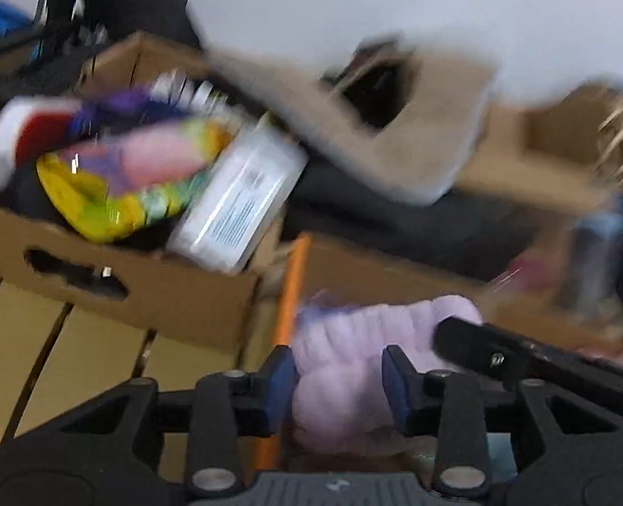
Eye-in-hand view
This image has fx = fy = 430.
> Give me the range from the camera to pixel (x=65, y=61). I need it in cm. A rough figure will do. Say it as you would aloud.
thirty-seven centimetres
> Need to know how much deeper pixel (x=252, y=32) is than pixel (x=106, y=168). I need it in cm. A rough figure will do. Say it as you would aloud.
forty-five centimetres
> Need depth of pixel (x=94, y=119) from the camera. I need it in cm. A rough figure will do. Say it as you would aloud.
twenty-seven centimetres
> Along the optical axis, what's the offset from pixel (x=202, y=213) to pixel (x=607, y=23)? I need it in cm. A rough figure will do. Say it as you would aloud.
thirty-nine centimetres
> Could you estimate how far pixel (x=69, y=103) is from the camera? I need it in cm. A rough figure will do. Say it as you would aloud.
twenty-seven centimetres
